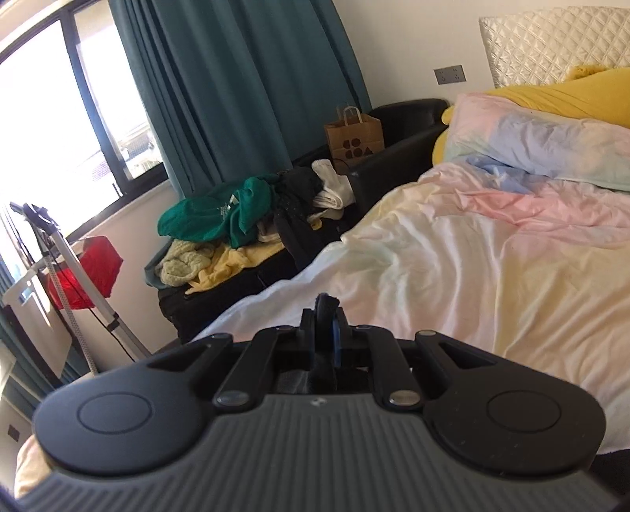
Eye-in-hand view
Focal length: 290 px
Which of the spot at 392,153 and the spot at 73,215 is at the greater distance from the camera?
Answer: The spot at 73,215
Which of the spot at 207,249 and the spot at 403,117 is at the greater distance from the camera?
Answer: The spot at 403,117
For this photo, is the spot at 91,195 or the spot at 375,114 closer to the camera?
Answer: The spot at 91,195
What's the camera depth reading for the spot at 98,353, in m? Round it.
Answer: 1.3 m
